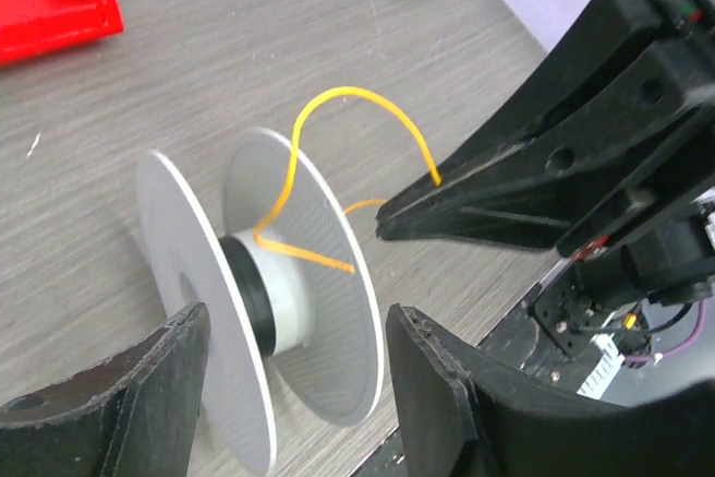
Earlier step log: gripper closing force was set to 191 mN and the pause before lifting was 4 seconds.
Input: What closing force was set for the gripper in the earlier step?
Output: 191 mN
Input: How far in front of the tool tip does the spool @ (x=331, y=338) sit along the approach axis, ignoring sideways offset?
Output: 5.1 centimetres
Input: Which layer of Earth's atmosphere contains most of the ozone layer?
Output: The stratosphere
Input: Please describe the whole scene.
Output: A white spool with two round flanges is between dark gripper fingers above a grey wood-grain surface. A yellow strand loops by the spool near the pointed black jaws of another gripper. Part of a red object is at the upper left, and there are cables and dark equipment at the right.
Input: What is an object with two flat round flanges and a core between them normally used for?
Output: Holding wound cord, wire or thread
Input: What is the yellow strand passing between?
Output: The two white discs and the other black gripper
